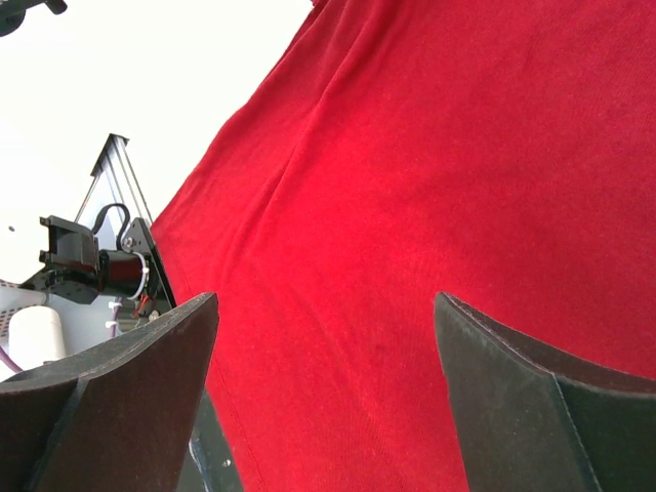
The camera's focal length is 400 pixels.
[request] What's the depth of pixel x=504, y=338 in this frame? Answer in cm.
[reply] Around 9.8cm.
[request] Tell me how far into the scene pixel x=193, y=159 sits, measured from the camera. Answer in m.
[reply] Around 0.538m.
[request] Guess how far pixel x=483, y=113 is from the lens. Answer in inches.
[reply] Around 11.2in.
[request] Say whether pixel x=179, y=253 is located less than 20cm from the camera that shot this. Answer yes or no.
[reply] No.
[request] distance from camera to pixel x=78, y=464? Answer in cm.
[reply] Around 6.8cm.
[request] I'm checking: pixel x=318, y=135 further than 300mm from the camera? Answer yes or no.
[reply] Yes.
